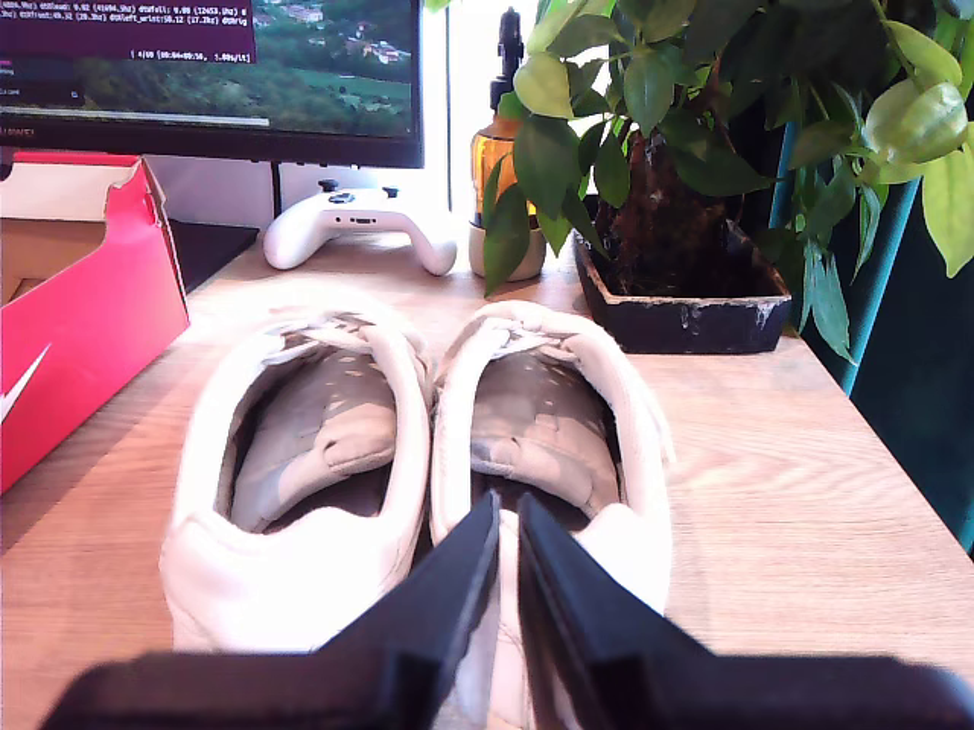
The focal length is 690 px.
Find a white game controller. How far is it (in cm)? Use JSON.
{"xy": [332, 213], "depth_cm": 56.4}
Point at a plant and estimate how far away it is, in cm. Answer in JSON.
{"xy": [874, 92], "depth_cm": 38.2}
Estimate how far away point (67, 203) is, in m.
0.421
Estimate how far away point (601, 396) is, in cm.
26.5
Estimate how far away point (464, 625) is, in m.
0.087
